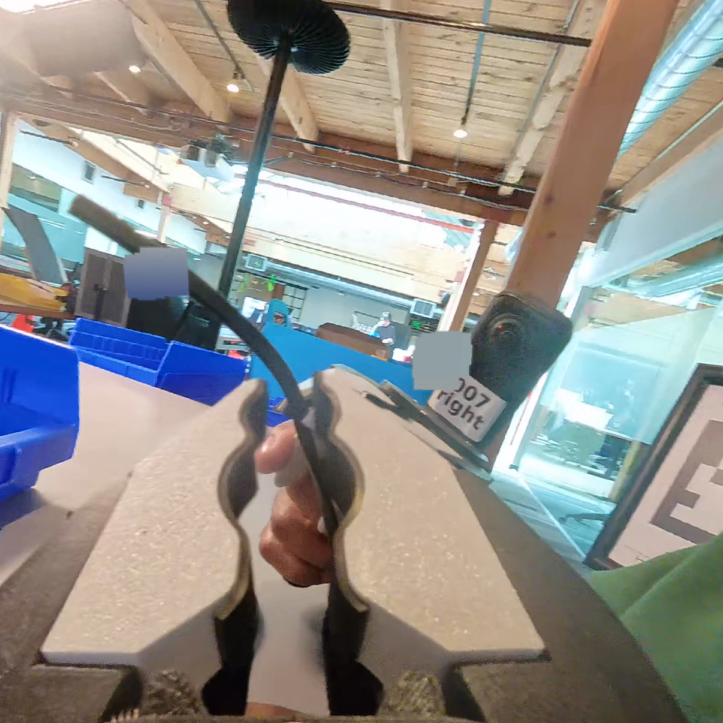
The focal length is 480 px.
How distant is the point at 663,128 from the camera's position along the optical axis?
189.51 inches

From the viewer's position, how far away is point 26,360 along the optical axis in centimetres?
31.0

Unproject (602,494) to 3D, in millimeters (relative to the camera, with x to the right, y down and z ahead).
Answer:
(2345, 1396, 5089)

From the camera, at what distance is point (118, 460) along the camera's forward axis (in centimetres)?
40.1

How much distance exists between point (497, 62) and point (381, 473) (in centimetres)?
503.9

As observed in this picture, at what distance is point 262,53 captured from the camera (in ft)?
5.811

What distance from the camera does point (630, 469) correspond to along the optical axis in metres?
4.645

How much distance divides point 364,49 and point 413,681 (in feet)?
17.415

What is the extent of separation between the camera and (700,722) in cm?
20.6

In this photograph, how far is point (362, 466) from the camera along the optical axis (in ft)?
0.312

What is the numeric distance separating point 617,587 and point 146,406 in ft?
1.786

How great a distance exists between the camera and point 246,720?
0.046 m

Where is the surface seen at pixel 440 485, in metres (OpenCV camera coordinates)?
(0.014, 0.024, 0.092)

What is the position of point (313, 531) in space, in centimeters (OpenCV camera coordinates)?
(-2.6, 8.9, 23.6)

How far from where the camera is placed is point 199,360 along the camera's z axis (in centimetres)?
84.6
